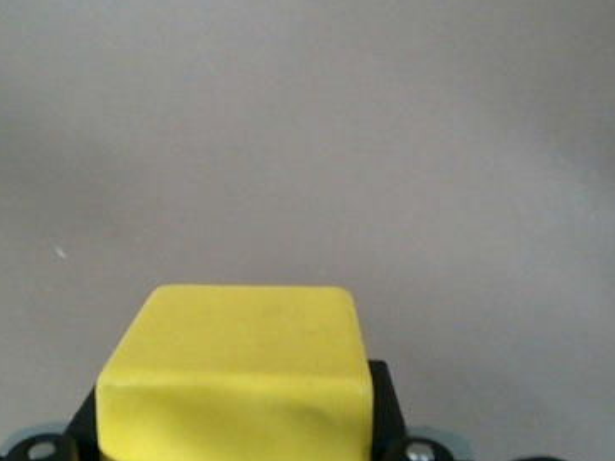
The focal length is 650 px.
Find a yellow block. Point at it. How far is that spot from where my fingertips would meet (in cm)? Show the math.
Where the fingertips would meet: at (252, 396), depth ≈ 16.4 cm
Yellow block: at (236, 392), depth ≈ 11.2 cm
Ahead = object depth − fingertip depth = 11.2 − 16.4 = -5.2 cm
Right of the fingertips ≈ 0.1 cm
Down from the fingertips ≈ -1.9 cm
Straight-line distance = √(ahead² + right² + down²) = √((-5.2)² + 0.1² + (-1.9)²) = 5.5 cm
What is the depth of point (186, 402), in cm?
11.2
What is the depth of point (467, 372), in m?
0.36
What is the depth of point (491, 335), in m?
0.35
